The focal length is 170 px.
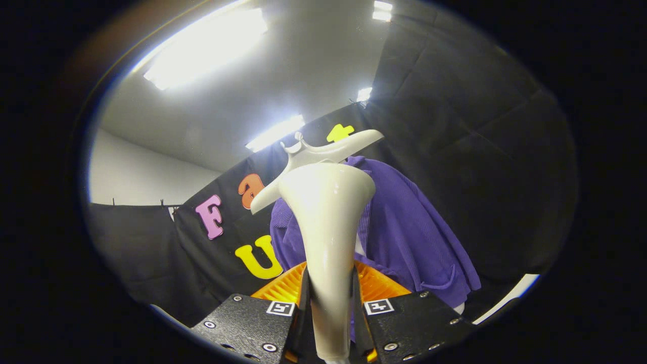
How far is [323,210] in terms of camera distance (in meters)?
0.11

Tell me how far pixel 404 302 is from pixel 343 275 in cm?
5.2

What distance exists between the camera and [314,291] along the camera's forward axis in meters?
0.10

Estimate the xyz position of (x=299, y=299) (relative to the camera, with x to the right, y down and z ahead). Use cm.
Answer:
(-1.7, 7.4, 7.4)

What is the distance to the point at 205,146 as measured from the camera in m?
0.83

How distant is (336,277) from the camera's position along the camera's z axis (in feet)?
0.32

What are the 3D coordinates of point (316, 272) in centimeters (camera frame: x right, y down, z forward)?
(-0.8, 6.7, 10.1)

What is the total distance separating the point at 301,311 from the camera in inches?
2.50

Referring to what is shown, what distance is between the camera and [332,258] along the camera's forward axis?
3.98 inches

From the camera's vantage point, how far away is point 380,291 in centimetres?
8.0

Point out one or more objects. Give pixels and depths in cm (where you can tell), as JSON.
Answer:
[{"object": "white hanger", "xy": [324, 151]}, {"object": "purple jacket", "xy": [404, 232]}, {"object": "steamer", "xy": [328, 228], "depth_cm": 10.6}]

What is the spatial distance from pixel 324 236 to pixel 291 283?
0.04m

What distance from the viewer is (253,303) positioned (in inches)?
2.25
